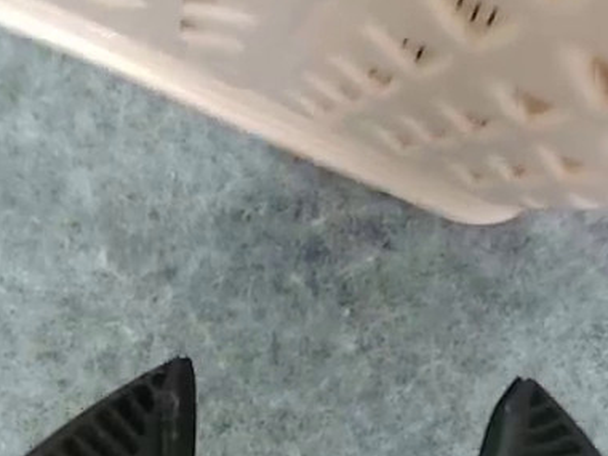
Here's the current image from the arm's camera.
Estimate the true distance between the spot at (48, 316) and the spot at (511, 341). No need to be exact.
About 11 cm.
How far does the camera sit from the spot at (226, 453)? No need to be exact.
About 16 cm.
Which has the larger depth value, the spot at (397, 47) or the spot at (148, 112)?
The spot at (148, 112).
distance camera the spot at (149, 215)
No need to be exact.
About 16 cm.
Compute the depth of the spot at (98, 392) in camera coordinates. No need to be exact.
About 15 cm.
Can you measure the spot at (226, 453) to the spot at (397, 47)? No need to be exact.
About 11 cm.
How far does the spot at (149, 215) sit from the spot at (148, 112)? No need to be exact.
About 2 cm.
